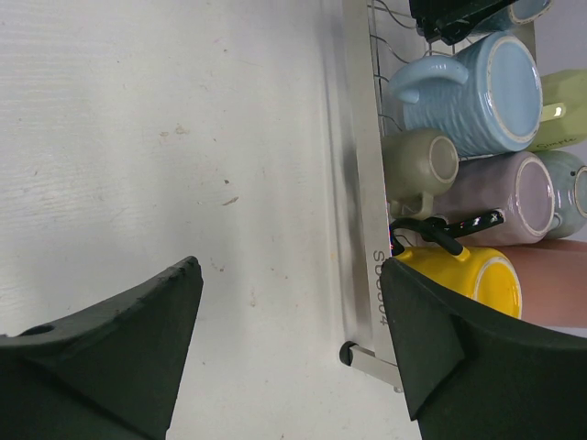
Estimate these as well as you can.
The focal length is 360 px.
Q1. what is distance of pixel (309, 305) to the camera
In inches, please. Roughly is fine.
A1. About 13 in.

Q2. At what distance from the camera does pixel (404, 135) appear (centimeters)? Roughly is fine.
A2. It's about 30 cm away.

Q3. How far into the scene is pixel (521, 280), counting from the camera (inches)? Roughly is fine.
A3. Pixel (521, 280) sits about 12 in away.

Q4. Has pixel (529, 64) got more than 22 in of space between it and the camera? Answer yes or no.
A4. No

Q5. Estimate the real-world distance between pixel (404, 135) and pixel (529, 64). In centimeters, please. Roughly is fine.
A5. About 14 cm apart.

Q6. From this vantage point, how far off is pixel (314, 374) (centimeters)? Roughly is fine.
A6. Close to 34 cm.

